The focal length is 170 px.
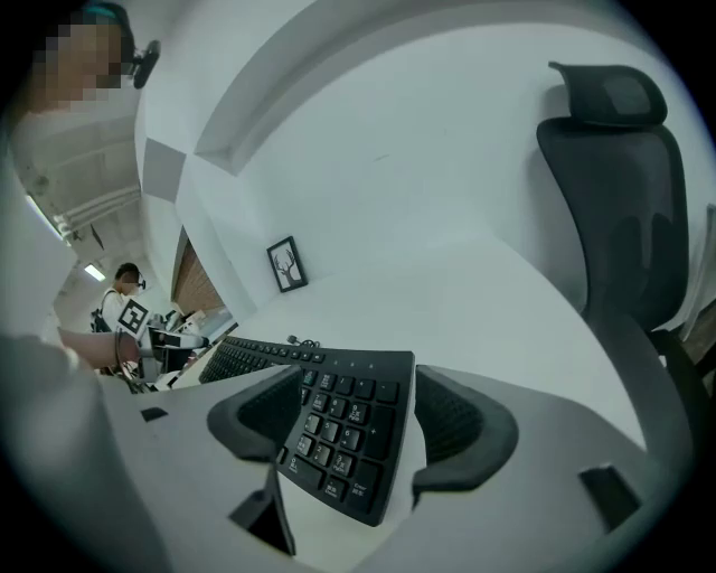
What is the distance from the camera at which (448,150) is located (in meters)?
0.311

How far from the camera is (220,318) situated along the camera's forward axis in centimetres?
93.3

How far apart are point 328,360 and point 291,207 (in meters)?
0.577

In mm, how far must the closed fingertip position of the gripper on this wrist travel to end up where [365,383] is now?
23

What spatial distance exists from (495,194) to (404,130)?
0.270 meters

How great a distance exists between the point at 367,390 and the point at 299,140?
643 millimetres

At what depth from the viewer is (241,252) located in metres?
0.589

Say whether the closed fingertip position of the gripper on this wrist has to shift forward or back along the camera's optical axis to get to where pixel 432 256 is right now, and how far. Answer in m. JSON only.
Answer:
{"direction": "forward", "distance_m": 0.284}

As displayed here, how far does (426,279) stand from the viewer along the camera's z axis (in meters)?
0.312

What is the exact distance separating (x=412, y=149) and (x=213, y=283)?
3.466 ft

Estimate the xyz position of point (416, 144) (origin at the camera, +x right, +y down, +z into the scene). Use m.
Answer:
(0.145, -0.337, 0.332)

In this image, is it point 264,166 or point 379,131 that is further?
point 264,166

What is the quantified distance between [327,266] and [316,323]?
31.8 centimetres

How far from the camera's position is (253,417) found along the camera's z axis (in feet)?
0.154

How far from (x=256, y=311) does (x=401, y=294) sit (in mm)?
599

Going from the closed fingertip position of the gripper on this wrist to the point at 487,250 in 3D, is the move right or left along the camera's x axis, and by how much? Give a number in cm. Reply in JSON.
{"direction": "right", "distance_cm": 28.7}

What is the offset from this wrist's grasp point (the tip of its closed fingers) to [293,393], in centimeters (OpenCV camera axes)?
(-2.5, 0.3, -3.3)

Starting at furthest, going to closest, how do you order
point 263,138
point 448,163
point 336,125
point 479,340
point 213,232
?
point 213,232 > point 263,138 > point 336,125 > point 448,163 > point 479,340

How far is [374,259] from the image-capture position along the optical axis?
1.731 ft

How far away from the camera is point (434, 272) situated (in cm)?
32.2

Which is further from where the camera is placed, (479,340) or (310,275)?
(310,275)

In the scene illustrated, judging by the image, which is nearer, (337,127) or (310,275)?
(337,127)

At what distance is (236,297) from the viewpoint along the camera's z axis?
673 millimetres

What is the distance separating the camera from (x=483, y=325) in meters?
0.165

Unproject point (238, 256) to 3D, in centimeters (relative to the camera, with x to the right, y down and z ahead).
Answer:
(-46.2, -10.3, 57.9)

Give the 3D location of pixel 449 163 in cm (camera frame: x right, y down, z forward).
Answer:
(22.0, -28.5, 32.6)

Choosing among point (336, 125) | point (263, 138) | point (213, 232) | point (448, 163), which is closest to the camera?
point (448, 163)
